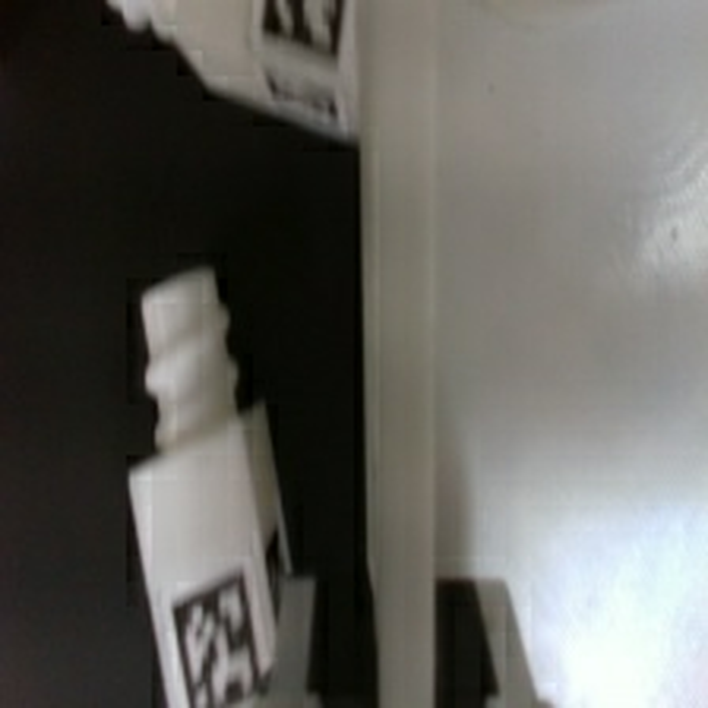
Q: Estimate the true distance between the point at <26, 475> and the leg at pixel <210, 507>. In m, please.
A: Around 0.075 m, point to point.
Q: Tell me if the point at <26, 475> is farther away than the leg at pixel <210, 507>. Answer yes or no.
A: yes
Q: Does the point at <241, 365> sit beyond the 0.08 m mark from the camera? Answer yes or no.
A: yes
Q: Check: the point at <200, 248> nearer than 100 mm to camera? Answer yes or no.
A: no
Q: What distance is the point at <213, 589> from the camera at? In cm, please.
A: The point at <213, 589> sits about 12.8 cm away.
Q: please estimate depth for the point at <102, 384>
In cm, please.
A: 15.8 cm.
